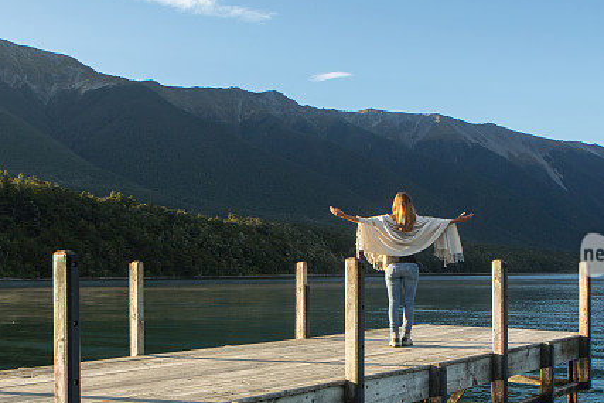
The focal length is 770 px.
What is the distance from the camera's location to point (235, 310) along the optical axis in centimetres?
4746

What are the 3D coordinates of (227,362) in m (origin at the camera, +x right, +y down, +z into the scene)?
(-1.09, 2.35, 11.05)

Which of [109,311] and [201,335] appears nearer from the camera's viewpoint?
[201,335]

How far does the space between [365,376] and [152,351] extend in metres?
17.0

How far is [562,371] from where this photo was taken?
21798mm

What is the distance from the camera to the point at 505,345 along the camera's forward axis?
12900 mm

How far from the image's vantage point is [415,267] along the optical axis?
11917 millimetres

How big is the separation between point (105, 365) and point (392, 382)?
3.94 meters

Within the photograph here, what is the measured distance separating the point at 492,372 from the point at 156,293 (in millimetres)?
58113

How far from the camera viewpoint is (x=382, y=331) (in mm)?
16276

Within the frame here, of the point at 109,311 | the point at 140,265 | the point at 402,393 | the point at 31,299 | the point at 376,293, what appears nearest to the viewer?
the point at 402,393

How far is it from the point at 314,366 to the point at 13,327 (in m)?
27.3

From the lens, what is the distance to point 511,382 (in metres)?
19.8

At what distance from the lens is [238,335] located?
31000 mm

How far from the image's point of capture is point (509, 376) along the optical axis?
46.0 feet

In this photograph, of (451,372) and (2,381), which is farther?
(451,372)

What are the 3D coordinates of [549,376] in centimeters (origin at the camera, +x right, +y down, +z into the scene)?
(504, 357, 1522)

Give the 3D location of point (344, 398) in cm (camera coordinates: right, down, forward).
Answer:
(53, 246, 940)

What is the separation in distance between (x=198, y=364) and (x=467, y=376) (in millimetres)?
4325

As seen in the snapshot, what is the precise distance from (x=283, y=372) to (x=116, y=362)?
98.8 inches

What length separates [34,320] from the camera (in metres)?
38.3

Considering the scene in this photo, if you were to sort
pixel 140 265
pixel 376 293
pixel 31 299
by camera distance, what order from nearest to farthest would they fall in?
pixel 140 265 → pixel 31 299 → pixel 376 293
